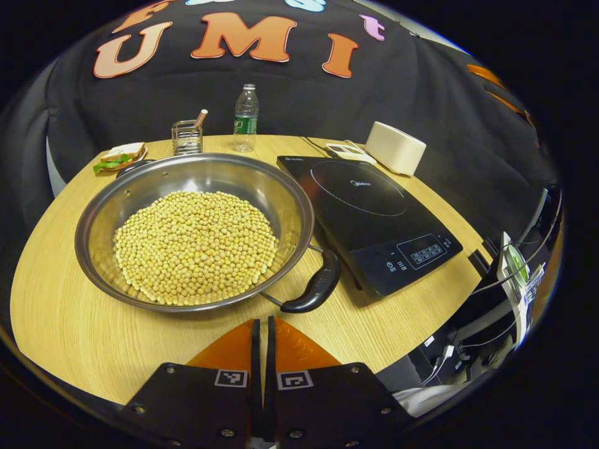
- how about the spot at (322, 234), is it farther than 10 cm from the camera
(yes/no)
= yes
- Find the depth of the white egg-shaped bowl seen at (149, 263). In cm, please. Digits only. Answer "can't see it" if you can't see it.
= can't see it
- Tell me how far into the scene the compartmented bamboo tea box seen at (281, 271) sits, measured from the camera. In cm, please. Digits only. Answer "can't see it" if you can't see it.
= can't see it
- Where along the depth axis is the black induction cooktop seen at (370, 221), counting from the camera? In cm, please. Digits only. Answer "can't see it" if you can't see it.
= 27.3
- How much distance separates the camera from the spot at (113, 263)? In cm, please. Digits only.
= 14.4
